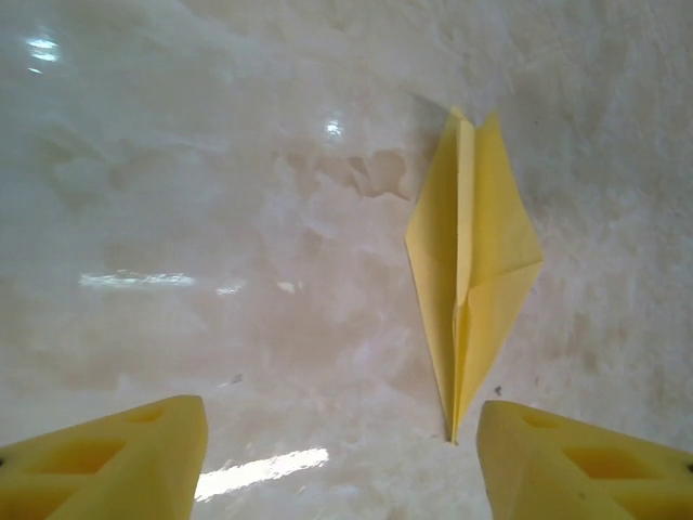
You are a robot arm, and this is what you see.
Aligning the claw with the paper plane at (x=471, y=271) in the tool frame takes 0.08 m to the right and 0.04 m down.
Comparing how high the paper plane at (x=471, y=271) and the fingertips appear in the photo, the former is higher.
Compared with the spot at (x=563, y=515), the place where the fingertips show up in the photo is higher.
